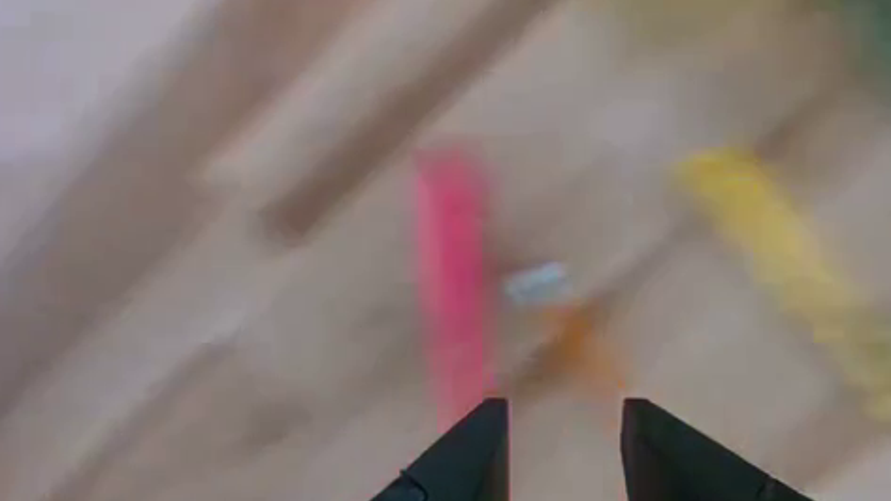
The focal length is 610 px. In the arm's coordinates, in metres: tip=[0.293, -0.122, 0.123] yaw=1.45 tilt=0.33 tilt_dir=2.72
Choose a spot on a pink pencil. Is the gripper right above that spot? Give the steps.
Pink pencil: pixel (453, 283)
Spot straight below the gripper: (511, 366)
Gap right in the image ~ -0.022 m
Gap up in the image ~ 0.032 m
Image right, in the arm's axes = (cos(yaw), sin(yaw)) = (cos(1.45), sin(1.45)) = (0.121, 0.993)
Image up, in the arm's axes = (-sin(yaw), cos(yaw)) = (-0.993, 0.121)
Move = gap right * image right + gap up * image up = -0.022 * (0.121, 0.993) + 0.032 * (-0.993, 0.121) = (-0.034, -0.018) m
Goal = tip + move = (0.293, -0.122) + (-0.034, -0.018) = (0.259, -0.140) m
Distance to move = sqrt((-0.034)**2 + (-0.018)**2) = 0.038 m
Lined up (within 0.02 m)? 0.038 >= 0.02, so no
